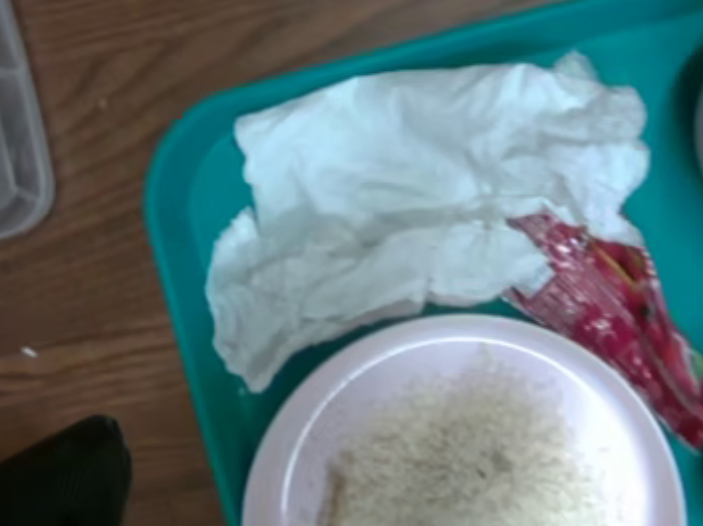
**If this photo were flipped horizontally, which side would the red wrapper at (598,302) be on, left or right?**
left

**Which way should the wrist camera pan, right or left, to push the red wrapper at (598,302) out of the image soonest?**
left

